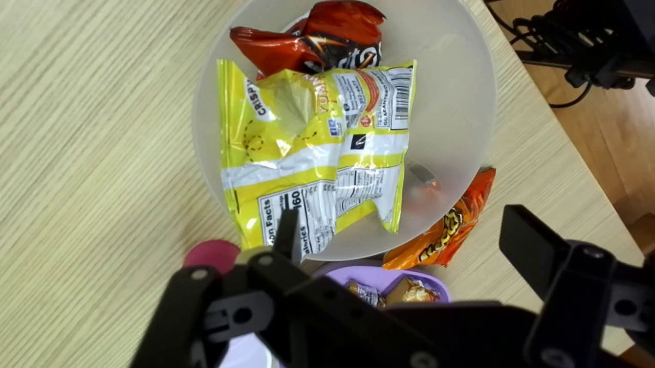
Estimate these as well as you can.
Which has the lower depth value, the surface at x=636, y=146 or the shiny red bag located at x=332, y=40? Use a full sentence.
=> Between the surface at x=636, y=146 and the shiny red bag located at x=332, y=40, the lens is nearest to the shiny red bag located at x=332, y=40.
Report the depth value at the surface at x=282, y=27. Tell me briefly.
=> The surface at x=282, y=27 is at a depth of 22.8 cm.
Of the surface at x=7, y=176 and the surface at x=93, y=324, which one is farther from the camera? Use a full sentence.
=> Depth comparison of the surface at x=93, y=324 and the surface at x=7, y=176: the farther is the surface at x=93, y=324.
